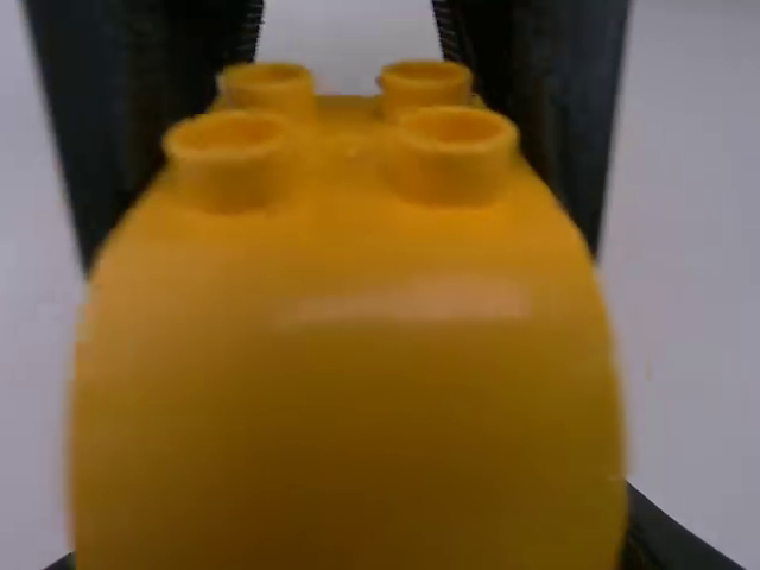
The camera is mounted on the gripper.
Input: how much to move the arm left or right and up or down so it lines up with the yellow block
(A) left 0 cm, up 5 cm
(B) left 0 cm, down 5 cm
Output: (A)
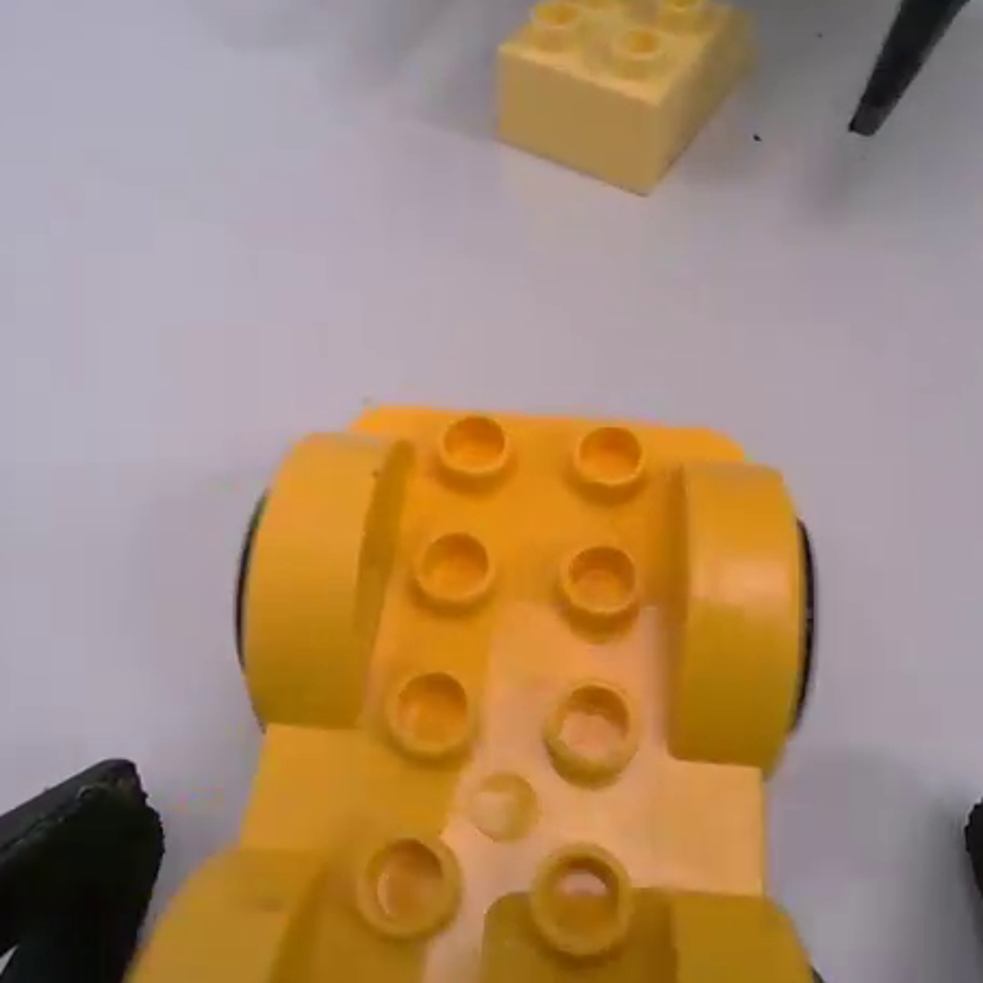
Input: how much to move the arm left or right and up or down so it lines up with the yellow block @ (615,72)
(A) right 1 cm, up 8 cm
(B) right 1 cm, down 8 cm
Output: (A)
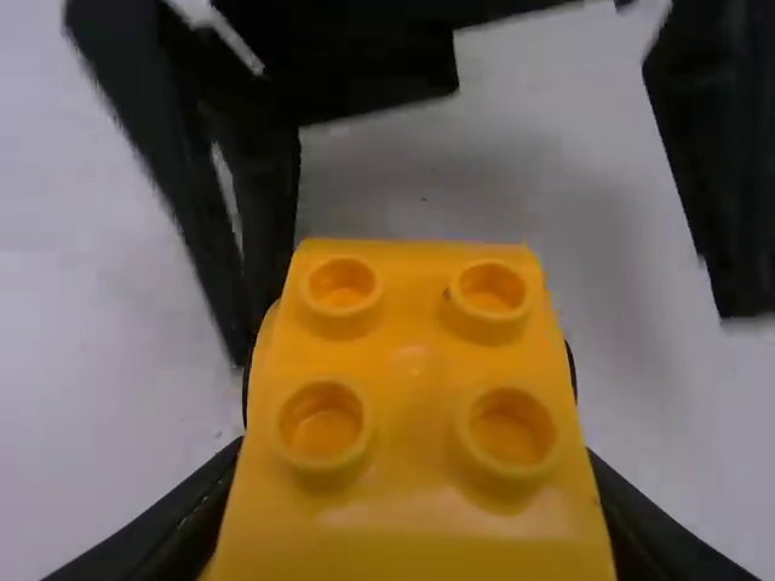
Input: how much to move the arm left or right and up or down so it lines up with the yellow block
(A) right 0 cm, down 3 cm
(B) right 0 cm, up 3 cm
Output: (B)
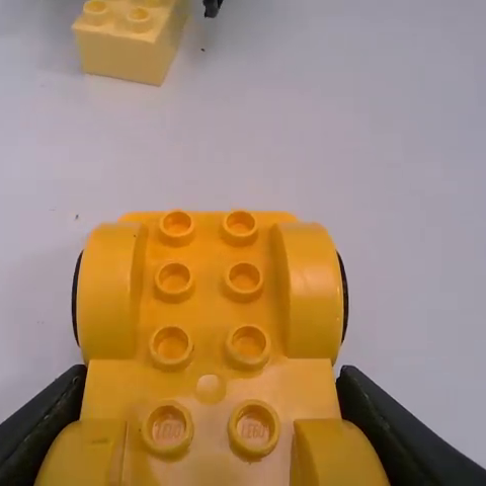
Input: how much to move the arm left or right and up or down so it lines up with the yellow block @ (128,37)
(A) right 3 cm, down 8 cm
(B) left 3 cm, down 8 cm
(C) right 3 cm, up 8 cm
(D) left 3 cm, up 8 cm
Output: (D)
